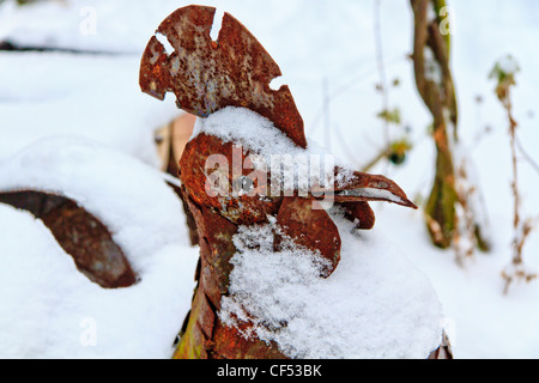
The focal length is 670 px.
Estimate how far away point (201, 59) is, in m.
0.467
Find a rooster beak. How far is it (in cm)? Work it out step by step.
Pixel: (363, 189)
Edges: (313, 189), (416, 206)
Size in the image = √((416 − 313)² + (206 − 189)²) = 104 px
Real size ≈ 7.2 cm
Distance = focal length × real size / size in the image = 670 × 7.2 / 104 = 46.4 cm
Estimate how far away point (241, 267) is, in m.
0.489
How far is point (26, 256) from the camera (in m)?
0.604
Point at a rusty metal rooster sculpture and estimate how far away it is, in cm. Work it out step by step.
Pixel: (219, 214)
Edges: (207, 8), (277, 356)
Size in the image = √((277 − 207)² + (356 − 8)²) = 355 px
Real size ≈ 25.2 cm
Distance = focal length × real size / size in the image = 670 × 25.2 / 355 = 47.6 cm
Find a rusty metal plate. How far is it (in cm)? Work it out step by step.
Pixel: (217, 70)
Edges: (151, 37), (302, 120)
Size in the image = √((302 − 151)² + (120 − 37)²) = 172 px
Real size ≈ 12.1 cm
Distance = focal length × real size / size in the image = 670 × 12.1 / 172 = 47.1 cm
